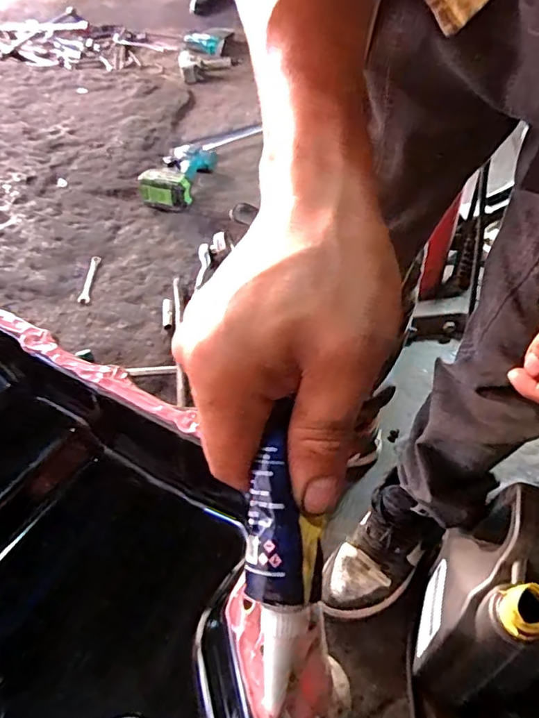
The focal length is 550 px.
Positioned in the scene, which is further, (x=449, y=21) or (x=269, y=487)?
(x=449, y=21)

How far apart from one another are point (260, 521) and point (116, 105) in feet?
6.852

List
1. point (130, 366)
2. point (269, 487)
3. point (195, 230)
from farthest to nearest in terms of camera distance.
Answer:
1. point (195, 230)
2. point (130, 366)
3. point (269, 487)

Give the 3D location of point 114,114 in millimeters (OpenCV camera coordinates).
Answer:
(-550, -868, 1938)

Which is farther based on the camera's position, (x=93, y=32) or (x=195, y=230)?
(x=93, y=32)

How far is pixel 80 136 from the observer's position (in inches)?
70.74

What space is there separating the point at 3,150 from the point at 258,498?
186.5 cm

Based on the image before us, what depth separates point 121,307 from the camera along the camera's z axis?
4.114 feet

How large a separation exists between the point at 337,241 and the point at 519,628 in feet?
1.555

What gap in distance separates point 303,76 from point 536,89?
275 millimetres

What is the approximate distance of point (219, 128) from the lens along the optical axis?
1877 mm

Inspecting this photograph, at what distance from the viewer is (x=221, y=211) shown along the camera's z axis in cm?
152.3

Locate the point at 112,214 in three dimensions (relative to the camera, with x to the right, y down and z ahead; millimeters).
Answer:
(-438, -403, 1527)

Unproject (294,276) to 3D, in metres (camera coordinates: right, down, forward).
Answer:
(0.008, -0.026, 0.176)

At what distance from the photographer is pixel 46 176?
160.1cm

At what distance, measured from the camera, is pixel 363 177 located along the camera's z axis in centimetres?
19.3

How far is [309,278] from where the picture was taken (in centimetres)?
17.5

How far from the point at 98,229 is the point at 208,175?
0.407m

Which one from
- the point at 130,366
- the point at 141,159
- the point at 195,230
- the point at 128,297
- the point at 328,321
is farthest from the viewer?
the point at 141,159

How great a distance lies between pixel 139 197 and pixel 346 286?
1.510 metres

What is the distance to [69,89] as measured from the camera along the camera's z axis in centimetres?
200.0

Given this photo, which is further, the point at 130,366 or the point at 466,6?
the point at 130,366

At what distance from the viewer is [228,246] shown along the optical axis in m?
1.320
